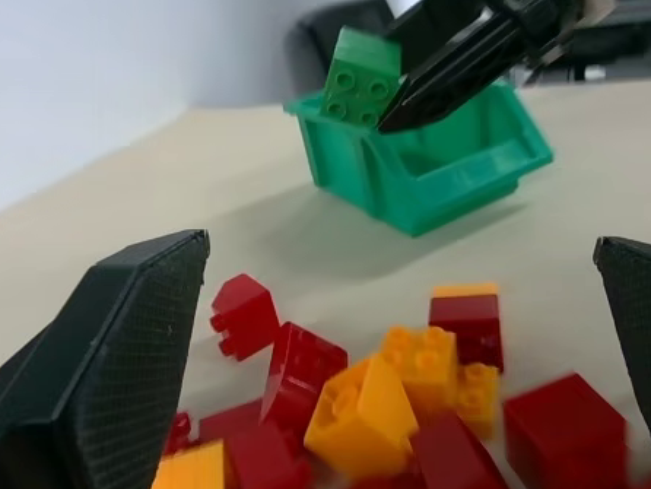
### The spot at column 171, row 387 from the teal-green plastic storage bin at pixel column 440, row 178, distance, in metres?
about 0.311 m

### checking depth order, the spot at column 480, row 473 or the teal-green plastic storage bin at pixel column 440, row 178 nearer the camera?
the spot at column 480, row 473

### please estimate depth for the spot at column 517, row 53
Measure in metres.
about 0.235 m

### does the spot at column 332, row 451 sit closer to the lens than the spot at column 88, row 326 does
nope

### Need the farther of the spot at column 231, row 330 and the spot at column 419, row 238 from the camera.
the spot at column 419, row 238

